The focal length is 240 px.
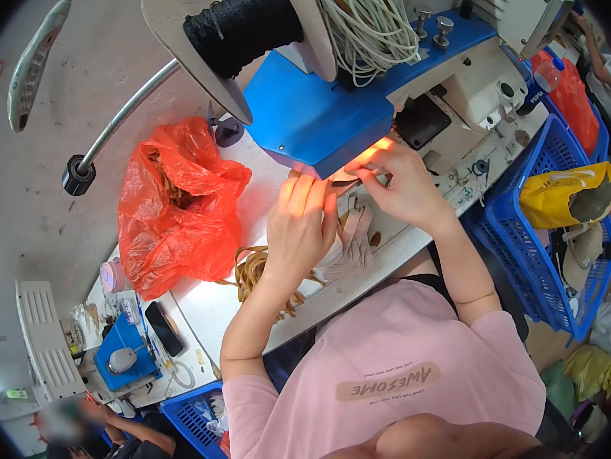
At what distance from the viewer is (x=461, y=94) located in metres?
0.217

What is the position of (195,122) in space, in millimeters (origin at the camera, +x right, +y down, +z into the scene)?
(-244, -237, 441)

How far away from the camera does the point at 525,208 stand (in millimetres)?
381

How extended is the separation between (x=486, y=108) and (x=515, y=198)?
0.895 feet

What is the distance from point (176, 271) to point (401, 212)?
47.7 centimetres

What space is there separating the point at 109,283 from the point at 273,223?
517mm

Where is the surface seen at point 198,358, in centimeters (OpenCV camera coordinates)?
(-28.5, 34.6, 51.3)

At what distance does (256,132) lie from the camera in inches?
7.26

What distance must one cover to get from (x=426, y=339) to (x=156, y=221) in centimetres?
51.9

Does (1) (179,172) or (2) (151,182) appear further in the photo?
(2) (151,182)

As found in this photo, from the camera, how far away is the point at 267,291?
0.930 ft

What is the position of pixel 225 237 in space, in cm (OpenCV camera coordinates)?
(-15.0, 1.6, 42.3)

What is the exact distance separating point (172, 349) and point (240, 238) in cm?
39.3

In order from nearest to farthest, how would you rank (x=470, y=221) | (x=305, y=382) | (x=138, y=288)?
1. (x=305, y=382)
2. (x=138, y=288)
3. (x=470, y=221)

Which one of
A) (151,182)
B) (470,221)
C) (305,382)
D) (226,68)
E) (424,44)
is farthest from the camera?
(470,221)

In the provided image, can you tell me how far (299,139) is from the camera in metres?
0.175

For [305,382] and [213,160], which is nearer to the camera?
[305,382]

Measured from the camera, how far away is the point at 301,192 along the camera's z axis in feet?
0.832

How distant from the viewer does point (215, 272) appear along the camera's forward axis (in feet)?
1.597

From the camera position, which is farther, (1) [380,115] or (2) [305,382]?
(2) [305,382]

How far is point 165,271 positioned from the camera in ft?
1.409

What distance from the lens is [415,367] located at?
21.8cm

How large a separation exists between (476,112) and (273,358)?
0.847 m
